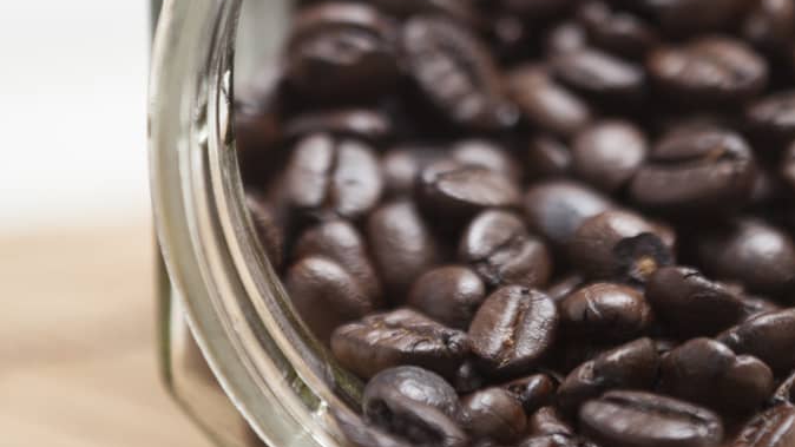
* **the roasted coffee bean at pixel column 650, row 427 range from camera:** 0.255 m.
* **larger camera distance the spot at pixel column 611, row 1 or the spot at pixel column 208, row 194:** The spot at pixel column 611, row 1.
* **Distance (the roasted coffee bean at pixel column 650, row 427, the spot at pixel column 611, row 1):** 0.073 m.
